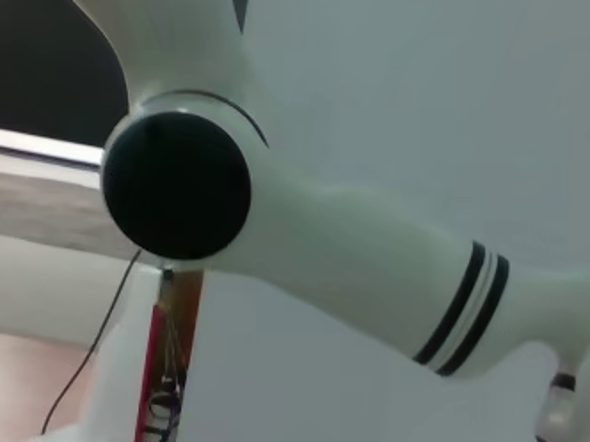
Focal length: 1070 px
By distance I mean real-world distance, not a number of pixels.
* **range point (146, 201) to point (11, 105):** 3.27 m
* **distance camera to the round black joint:** 0.39 m
